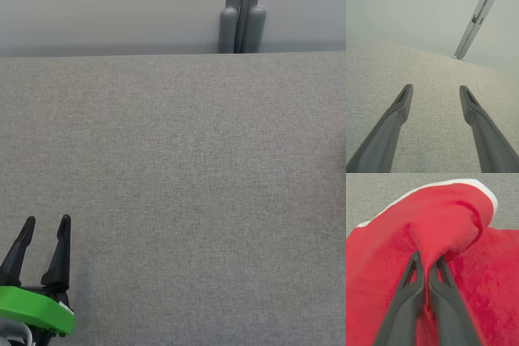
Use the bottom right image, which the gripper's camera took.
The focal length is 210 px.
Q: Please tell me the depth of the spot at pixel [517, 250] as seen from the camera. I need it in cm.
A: The camera is 20.4 cm from the spot at pixel [517, 250].
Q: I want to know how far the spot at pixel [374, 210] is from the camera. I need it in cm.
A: Somewhere near 25.9 cm.
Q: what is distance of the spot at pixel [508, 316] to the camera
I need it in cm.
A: 18.8 cm or so.
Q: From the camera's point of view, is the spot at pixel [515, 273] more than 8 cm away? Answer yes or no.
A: Yes
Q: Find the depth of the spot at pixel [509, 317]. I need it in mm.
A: Roughly 188 mm.
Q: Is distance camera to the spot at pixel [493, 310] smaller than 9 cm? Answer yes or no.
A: No
